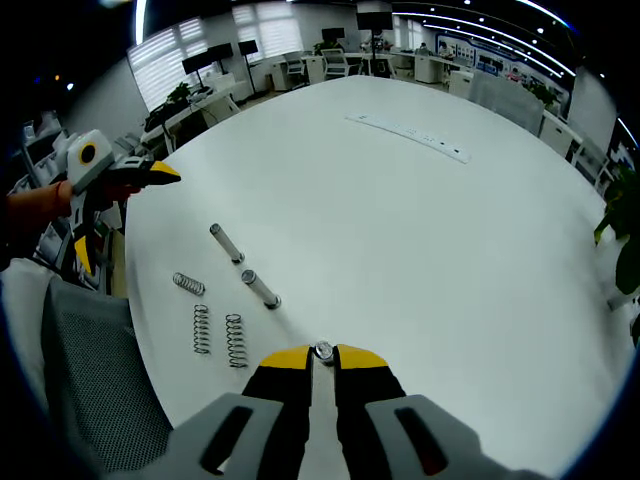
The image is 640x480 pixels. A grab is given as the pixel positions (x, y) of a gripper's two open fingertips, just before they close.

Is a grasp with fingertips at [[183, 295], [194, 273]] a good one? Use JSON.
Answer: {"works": true}

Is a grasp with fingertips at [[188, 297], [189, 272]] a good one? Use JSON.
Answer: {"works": false, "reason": "slips"}

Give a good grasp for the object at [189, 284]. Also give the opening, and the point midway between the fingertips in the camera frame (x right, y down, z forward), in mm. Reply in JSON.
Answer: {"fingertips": [[183, 297], [195, 272]], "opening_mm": 37, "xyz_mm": [-166, 46, 218]}

